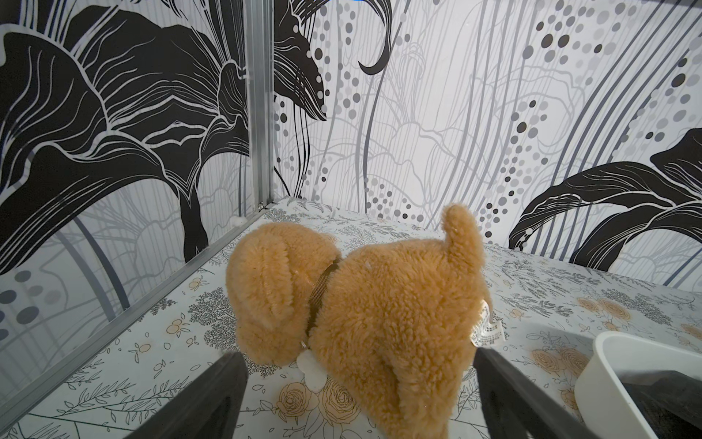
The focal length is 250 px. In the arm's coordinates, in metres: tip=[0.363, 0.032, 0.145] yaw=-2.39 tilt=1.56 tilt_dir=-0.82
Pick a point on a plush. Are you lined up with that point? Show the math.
Plush: at (380, 303)
Where the gripper would land, going straight down: below the image
Error right in the image ~ 0.025 m
Error up in the image ~ 0.067 m
Image right, in the arm's axes = (cos(yaw), sin(yaw)) = (cos(-2.39), sin(-2.39)) = (-0.731, -0.683)
Image up, in the arm's axes = (-sin(yaw), cos(yaw)) = (0.683, -0.731)
Move = error right * image right + error up * image up = 0.025 * (-0.731, -0.683) + 0.067 * (0.683, -0.731) = (0.027, -0.066) m
Goal = tip + move = (0.363, 0.032) + (0.027, -0.066) = (0.390, -0.034) m
Distance to move = sqrt(0.027**2 + (-0.066)**2) = 0.071 m
Lined up (within 0.02 m)? 0.071 >= 0.02, so no
